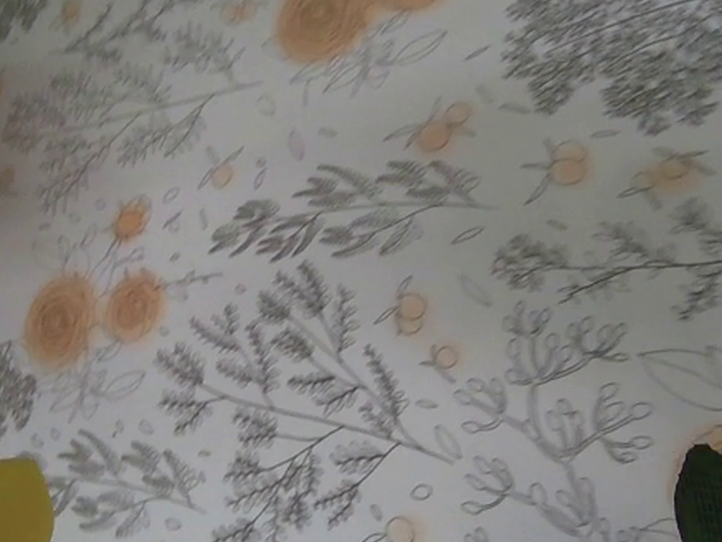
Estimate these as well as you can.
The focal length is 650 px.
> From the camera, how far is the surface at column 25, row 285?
29.3 cm.
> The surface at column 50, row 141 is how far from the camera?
30.8 cm.
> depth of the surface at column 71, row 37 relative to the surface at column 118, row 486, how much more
7.2 cm.
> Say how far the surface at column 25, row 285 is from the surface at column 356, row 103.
17.4 cm.
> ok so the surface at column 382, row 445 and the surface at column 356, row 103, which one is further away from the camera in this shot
The surface at column 356, row 103.
